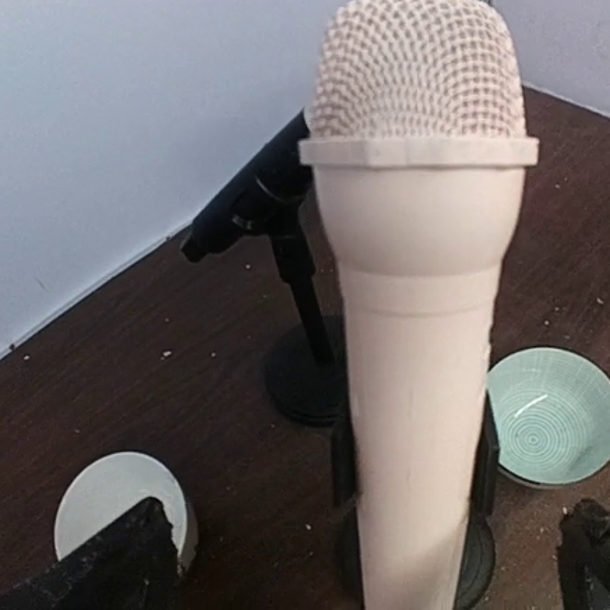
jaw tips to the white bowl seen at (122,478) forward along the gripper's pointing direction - 16 cm
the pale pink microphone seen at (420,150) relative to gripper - right 1 cm / up 8 cm / forward 2 cm
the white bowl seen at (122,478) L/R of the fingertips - left
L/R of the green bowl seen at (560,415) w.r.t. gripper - right
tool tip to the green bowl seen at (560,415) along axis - 21 cm
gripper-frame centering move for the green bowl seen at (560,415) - right 15 cm / down 15 cm
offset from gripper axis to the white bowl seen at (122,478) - left 19 cm / down 18 cm
